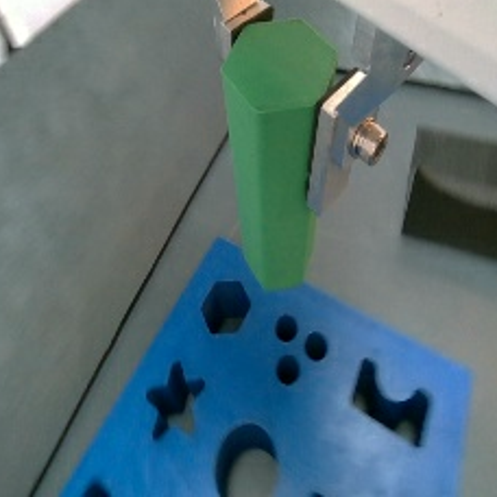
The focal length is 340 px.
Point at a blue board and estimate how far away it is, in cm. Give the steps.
Pixel: (345, 402)
Edges: (140, 368), (463, 368)
Size in the image = 463 - 140 = 323 px
True size ~ 24.7 cm
Distance from the camera = focal length * true size / size in the image = 340 * 24.7 / 323 = 26.0 cm
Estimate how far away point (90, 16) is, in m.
0.388
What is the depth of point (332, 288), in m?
0.351
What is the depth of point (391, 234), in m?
0.379
